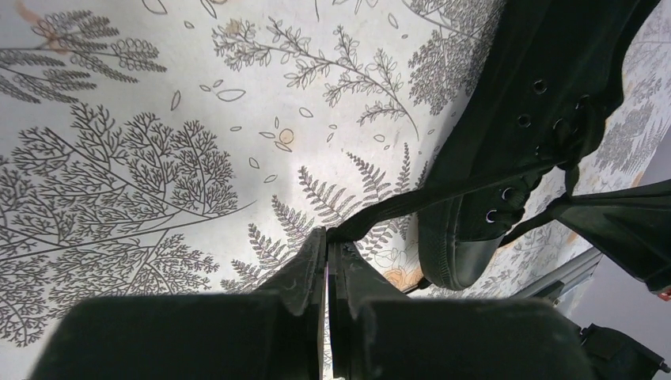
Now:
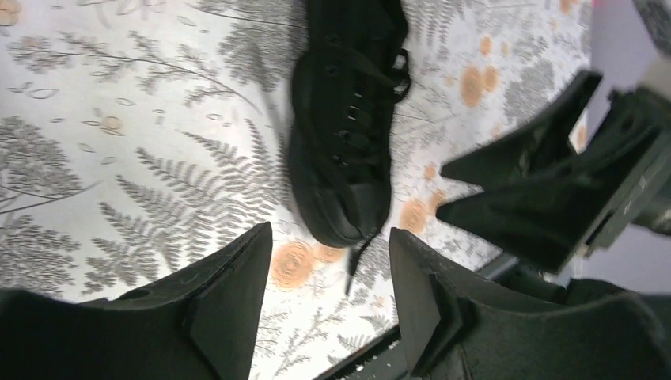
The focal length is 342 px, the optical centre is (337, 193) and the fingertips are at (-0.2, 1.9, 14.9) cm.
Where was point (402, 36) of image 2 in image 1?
[610, 100]
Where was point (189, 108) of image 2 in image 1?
[361, 125]
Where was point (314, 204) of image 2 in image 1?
[446, 251]
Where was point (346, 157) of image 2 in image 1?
[497, 215]
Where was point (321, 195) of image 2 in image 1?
[456, 245]
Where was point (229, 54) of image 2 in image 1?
[417, 67]
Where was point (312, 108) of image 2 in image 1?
[479, 152]
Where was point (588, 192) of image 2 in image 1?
out of view
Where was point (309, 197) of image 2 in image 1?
[443, 243]
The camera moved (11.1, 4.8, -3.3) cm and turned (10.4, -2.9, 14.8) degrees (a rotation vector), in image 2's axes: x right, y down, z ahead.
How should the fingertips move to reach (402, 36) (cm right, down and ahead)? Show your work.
In image 1: (610, 100)
Lens distortion: small
Corrected for the turn = (610, 100) rotated by (-10.4, 2.9, -14.8) degrees = (599, 94)
Shift in x = 599 - 402 = 197 px
Pixels from centre = 599 - 337 = 262 px
Depth = (focal length * move right - pixels from centre * move ahead) / shift = (342 * 11.1 - 262 * (-3.3)) / 197 = (3796.2 - (-864.6)) / 197 = 4660.8 / 197 = 23.7 cm
Right of the camera ≈ 4.6 cm
Down from the camera ≈ -11.0 cm
Offset = (right, down, depth) - fingertips = (4.6, -11.0, 23.7) - (-0.2, 1.9, 14.9) = (4.8, -12.9, 8.8) cm
Between the fingers? no
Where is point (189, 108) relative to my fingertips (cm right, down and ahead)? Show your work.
In image 1: (361, 125)
Lens distortion: small
Corrected for the turn = (361, 125) rotated by (-10.4, 2.9, -14.8) degrees = (368, 181)
Shift in x = 368 - 189 = 179 px
Pixels from centre = 368 - 337 = 31 px
Depth = (focal length * move right - pixels from centre * move ahead) / shift = (342 * 11.1 - 31 * (-3.3)) / 179 = (3796.2 - (-102.3)) / 179 = 3898.5 / 179 = 21.8 cm
Right of the camera = (x - centre x) * depth / focal length = (189 - 337) * 21.8 / 342 = -9.4 cm
Down from the camera = (y - centre y) * depth / focal length = (108 - 193) * 21.8 / 342 = -5.4 cm
Offset = (right, down, depth) - fingertips = (-9.4, -5.4, 21.8) - (-0.2, 1.9, 14.9) = (-9.2, -7.3, 6.9) cm
Between the fingers? no
